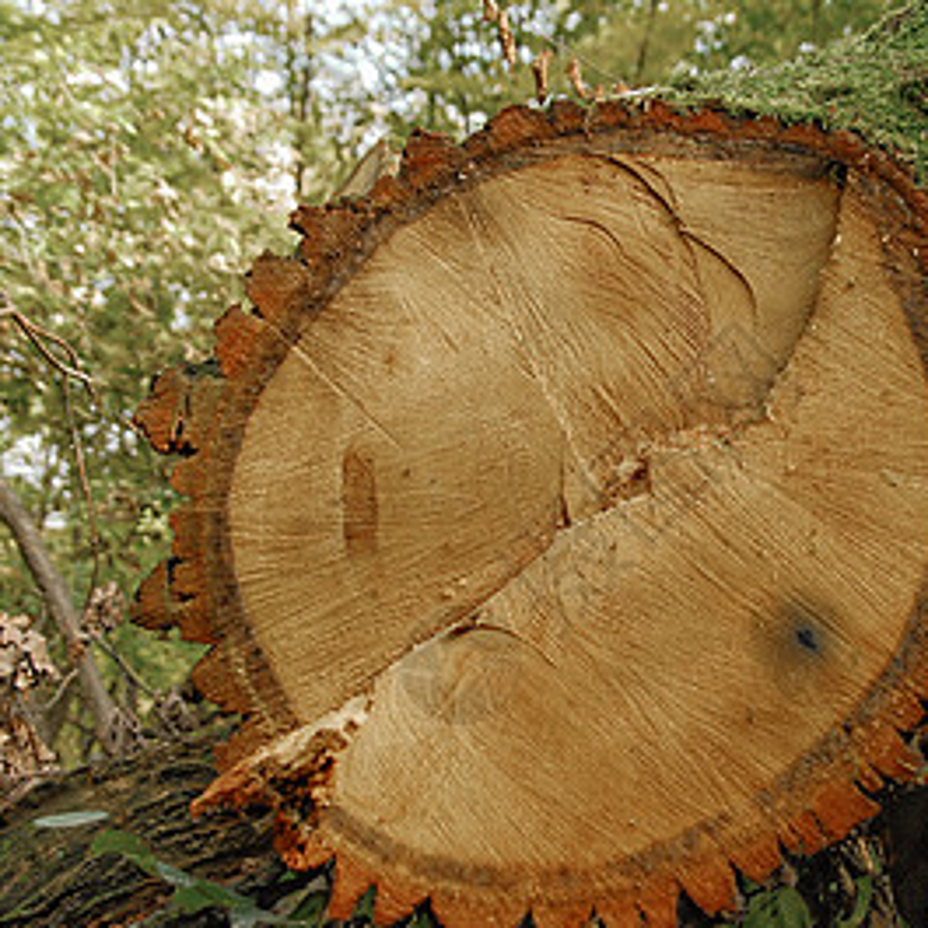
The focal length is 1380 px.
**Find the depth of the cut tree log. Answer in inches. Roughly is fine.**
roughly 36 in

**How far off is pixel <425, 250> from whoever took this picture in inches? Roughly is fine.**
roughly 37 in

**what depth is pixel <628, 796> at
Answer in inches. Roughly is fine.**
roughly 35 in

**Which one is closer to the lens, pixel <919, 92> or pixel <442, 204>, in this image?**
pixel <442, 204>

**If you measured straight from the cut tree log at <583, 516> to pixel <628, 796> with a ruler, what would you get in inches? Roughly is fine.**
roughly 7 in

